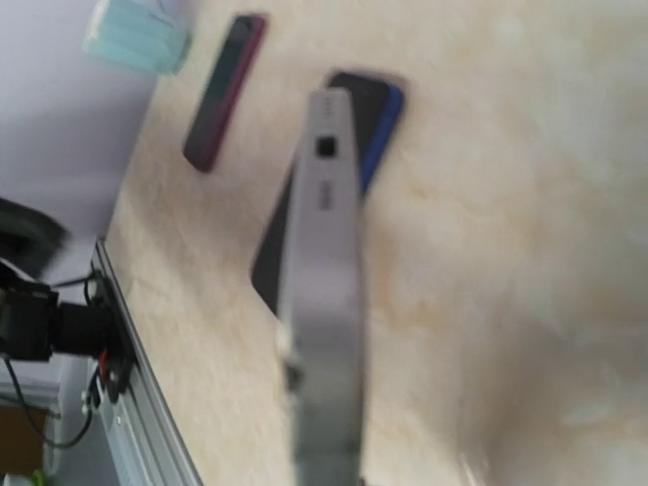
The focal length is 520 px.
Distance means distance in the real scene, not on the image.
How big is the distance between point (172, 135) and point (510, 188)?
44.5cm

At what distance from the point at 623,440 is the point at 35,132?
0.744 m

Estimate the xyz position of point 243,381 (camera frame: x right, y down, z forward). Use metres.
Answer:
(-0.049, 0.090, 0.329)

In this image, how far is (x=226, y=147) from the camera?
430 mm

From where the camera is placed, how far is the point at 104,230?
0.764 m

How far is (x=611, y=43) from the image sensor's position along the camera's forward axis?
0.563ft

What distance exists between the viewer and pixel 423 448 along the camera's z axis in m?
0.203

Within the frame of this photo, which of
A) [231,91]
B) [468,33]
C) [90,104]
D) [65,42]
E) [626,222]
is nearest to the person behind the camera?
[626,222]

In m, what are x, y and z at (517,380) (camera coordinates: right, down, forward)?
(0.072, 0.049, 0.177)

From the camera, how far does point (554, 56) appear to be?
0.192m

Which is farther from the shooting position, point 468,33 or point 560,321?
point 468,33

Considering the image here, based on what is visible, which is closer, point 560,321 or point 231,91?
point 560,321

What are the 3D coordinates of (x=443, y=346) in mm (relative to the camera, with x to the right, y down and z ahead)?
(51, 42, 207)

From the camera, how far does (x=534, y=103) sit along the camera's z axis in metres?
0.196

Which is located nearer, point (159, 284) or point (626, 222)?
point (626, 222)

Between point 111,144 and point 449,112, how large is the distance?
0.615 m

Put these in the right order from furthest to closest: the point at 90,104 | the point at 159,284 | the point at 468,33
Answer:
the point at 90,104
the point at 159,284
the point at 468,33

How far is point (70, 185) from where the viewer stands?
0.711 metres

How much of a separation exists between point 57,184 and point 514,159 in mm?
681

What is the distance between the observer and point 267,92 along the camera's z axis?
1.279ft

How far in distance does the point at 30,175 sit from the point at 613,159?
2.385ft

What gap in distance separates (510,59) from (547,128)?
4.1cm

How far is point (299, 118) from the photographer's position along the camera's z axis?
1.120ft
